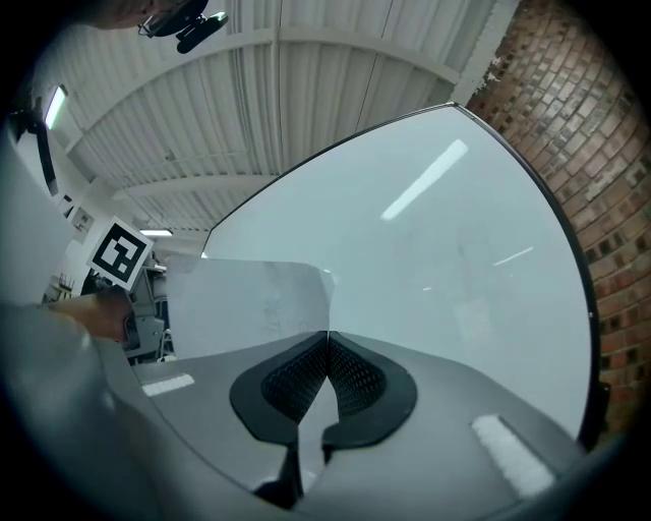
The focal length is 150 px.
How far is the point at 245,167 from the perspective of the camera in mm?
1632

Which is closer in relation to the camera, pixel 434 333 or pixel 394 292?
pixel 434 333

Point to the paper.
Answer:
(245,296)

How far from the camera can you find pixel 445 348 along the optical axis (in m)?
0.118

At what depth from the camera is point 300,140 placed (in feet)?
4.509

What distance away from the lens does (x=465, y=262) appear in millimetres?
133

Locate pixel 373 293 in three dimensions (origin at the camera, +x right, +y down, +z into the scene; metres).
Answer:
(0.057, 0.044, 0.179)

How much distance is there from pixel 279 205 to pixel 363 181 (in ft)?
0.793

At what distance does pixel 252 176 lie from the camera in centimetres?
174.5

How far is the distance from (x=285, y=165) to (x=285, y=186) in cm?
153.0

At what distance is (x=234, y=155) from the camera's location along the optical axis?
1456mm

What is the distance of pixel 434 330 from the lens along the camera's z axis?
12.8cm

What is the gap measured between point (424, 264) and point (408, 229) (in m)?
0.052

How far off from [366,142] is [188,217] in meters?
3.624

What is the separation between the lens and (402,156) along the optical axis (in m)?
0.238

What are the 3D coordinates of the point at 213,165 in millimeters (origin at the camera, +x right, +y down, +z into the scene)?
(-1484, -1205, 1559)

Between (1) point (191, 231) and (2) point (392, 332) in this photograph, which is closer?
(2) point (392, 332)

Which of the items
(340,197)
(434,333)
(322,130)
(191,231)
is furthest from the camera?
(191,231)
